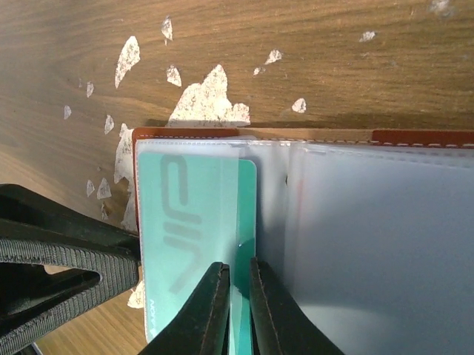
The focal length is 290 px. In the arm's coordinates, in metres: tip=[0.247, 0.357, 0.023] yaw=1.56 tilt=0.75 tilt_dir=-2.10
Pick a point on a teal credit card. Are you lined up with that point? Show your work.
Teal credit card: pixel (198, 205)
Going straight down, the gripper lands at: (239, 278)
Offset right in the picture ≈ -0.015 m
Offset up in the picture ≈ 0.023 m
Picture right, in the arm's axes = (cos(yaw), sin(yaw)) = (cos(1.56), sin(1.56)) = (0.011, 1.000)
Picture up, in the arm's axes = (-sin(yaw), cos(yaw)) = (-1.000, 0.011)
Move = offset right × picture right + offset up × picture up = -0.015 × (0.011, 1.000) + 0.023 × (-1.000, 0.011) = (-0.023, -0.015) m
Goal = tip + move = (0.247, 0.357) + (-0.023, -0.015) = (0.224, 0.342) m
Length of the move = √((-0.023)² + (-0.015)²) = 0.027 m
Lined up (within 0.02 m)? 0.027 ≥ 0.02, so no
